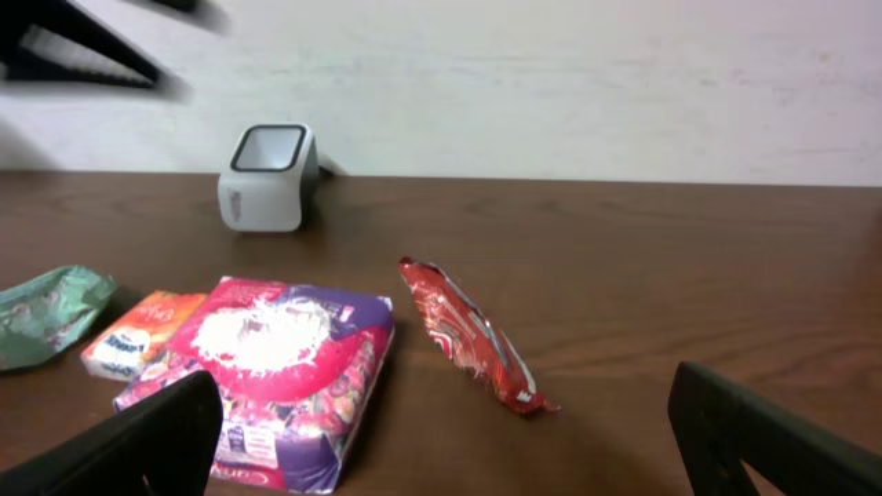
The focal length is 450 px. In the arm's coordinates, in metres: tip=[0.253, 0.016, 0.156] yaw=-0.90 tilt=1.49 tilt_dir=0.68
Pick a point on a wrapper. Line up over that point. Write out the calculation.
Wrapper: at (290, 342)
Spot straight below the gripper: below the image
Offset right in the image ≈ -0.088 m
Offset up in the image ≈ 0.129 m
Image right, in the arm's axes = (cos(yaw), sin(yaw)) = (cos(-0.90), sin(-0.90)) = (0.622, -0.783)
Image up, in the arm's axes = (-sin(yaw), cos(yaw)) = (0.783, 0.622)
Move = offset right · image right + offset up · image up = -0.088 · (0.622, -0.783) + 0.129 · (0.783, 0.622) = (0.046, 0.149) m
New position = tip + move = (0.253, 0.016) + (0.046, 0.149) = (0.299, 0.165) m
Length of the move = √(0.046² + 0.149²) = 0.156 m
Lined up already (within 0.02 m)? 0.156 ≥ 0.02, so no
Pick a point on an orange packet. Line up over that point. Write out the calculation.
Orange packet: at (117, 356)
Spot straight below the gripper: below the image
Offset right in the image ≈ -0.217 m
Offset up in the image ≈ 0.153 m
Image right, in the arm's axes = (cos(yaw), sin(yaw)) = (cos(-0.90), sin(-0.90)) = (0.622, -0.783)
Image up, in the arm's axes = (-sin(yaw), cos(yaw)) = (0.783, 0.622)
Move = offset right · image right + offset up · image up = -0.217 · (0.622, -0.783) + 0.153 · (0.783, 0.622) = (-0.015, 0.265) m
New position = tip + move = (0.253, 0.016) + (-0.015, 0.265) = (0.238, 0.281) m
Length of the move = √((-0.015)² + 0.265²) = 0.265 m
Lined up already (within 0.02 m)? 0.265 ≥ 0.02, so no
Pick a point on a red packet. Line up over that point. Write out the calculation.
Red packet: at (476, 346)
Spot straight below the gripper: below the image
Offset right in the image ≈ 0.021 m
Offset up in the image ≈ 0.163 m
Image right, in the arm's axes = (cos(yaw), sin(yaw)) = (cos(-0.90), sin(-0.90)) = (0.622, -0.783)
Image up, in the arm's axes = (-sin(yaw), cos(yaw)) = (0.783, 0.622)
Move = offset right · image right + offset up · image up = 0.021 · (0.622, -0.783) + 0.163 · (0.783, 0.622) = (0.141, 0.085) m
New position = tip + move = (0.253, 0.016) + (0.141, 0.085) = (0.394, 0.101) m
Length of the move = √(0.141² + 0.085²) = 0.165 m
Lined up already (within 0.02 m)? 0.165 ≥ 0.02, so no
